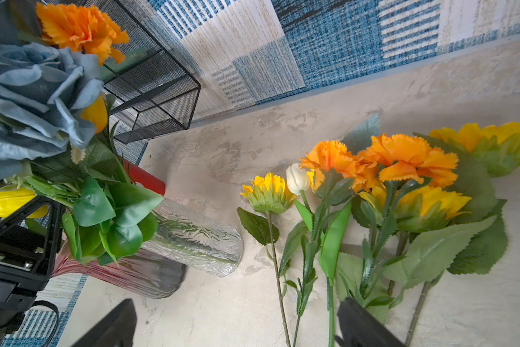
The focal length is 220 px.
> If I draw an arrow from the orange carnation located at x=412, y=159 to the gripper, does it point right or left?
left
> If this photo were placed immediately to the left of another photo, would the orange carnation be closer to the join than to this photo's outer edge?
yes
